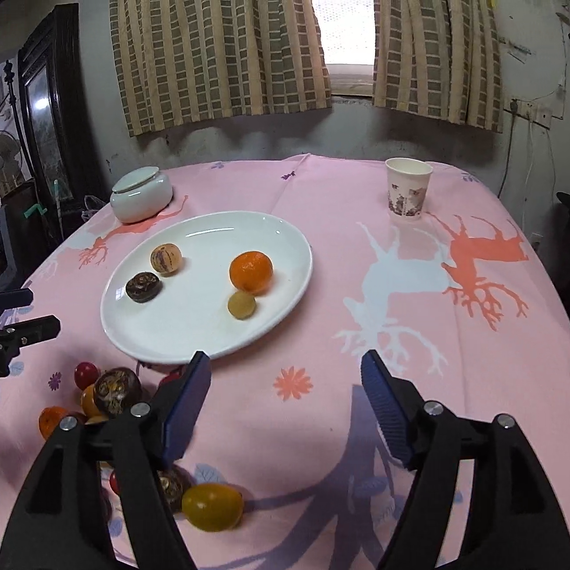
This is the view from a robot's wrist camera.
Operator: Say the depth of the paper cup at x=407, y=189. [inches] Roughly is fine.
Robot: 13 in.
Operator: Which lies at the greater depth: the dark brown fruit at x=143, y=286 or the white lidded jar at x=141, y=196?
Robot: The white lidded jar.
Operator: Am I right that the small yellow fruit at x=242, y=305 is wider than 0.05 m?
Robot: No.
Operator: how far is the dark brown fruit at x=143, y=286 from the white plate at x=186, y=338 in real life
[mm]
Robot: 94 mm.
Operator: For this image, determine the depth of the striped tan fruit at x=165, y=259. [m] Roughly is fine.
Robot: 0.31 m.
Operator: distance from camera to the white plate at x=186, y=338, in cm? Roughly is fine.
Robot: 26 cm.
